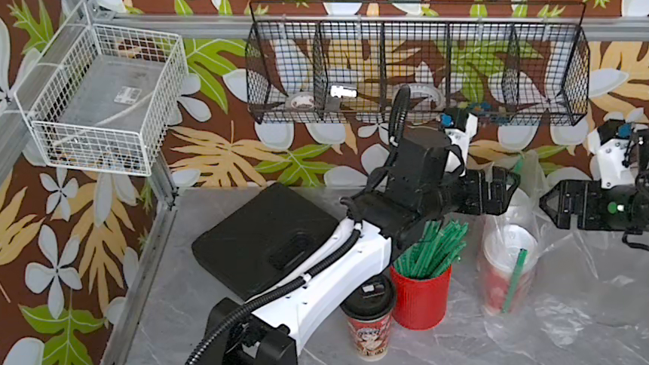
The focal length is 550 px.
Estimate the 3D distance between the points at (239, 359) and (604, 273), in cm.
74.2
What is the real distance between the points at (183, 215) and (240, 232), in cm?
18.9
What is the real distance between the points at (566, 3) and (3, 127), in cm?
86.8
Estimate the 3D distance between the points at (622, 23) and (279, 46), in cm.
59.9
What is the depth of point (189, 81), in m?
1.05
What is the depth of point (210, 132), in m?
1.14
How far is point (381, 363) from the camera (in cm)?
97.2
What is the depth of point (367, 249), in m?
0.62
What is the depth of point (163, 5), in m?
0.93
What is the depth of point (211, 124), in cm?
113.2
